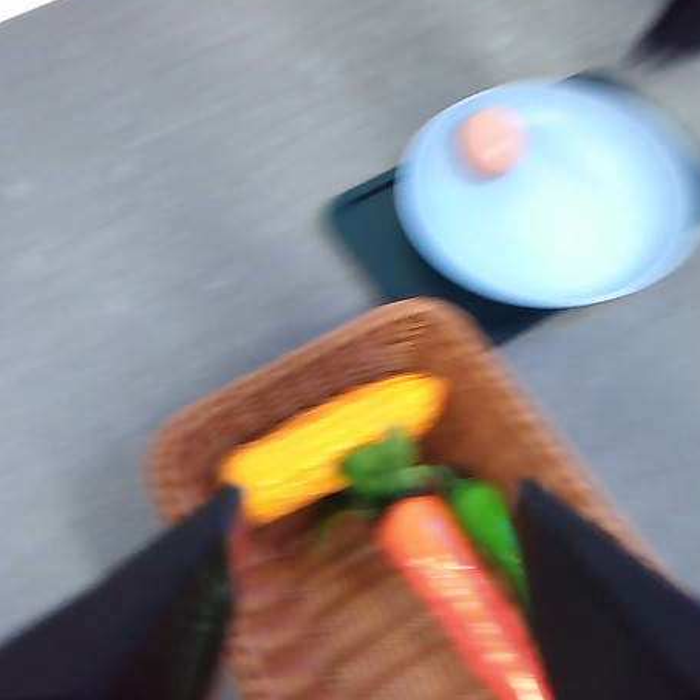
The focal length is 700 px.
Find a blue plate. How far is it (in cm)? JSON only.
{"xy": [604, 206], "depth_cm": 53.1}
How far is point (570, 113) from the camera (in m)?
0.57
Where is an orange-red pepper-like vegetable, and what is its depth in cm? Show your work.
Pixel: (419, 532)
Endpoints: (440, 623), (498, 584)
Apparent span = sqrt((498 - 440)^2 + (623 - 584)^2) = 70 px
True span: about 3.5 cm
Distance from the camera = focal length * true span / apparent span = 700 * 3.5 / 70 = 35.0 cm
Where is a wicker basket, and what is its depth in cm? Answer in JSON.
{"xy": [329, 625], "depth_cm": 38.4}
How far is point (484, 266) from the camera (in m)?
0.51
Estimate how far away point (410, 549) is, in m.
0.37
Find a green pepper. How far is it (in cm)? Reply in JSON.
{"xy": [478, 501], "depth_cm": 37.9}
